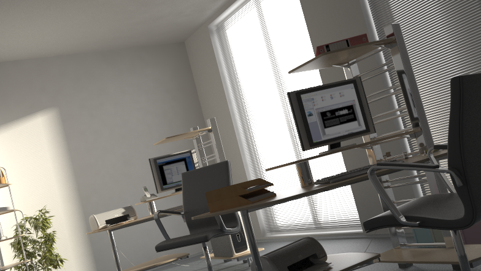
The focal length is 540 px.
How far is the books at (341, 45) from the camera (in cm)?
352.6
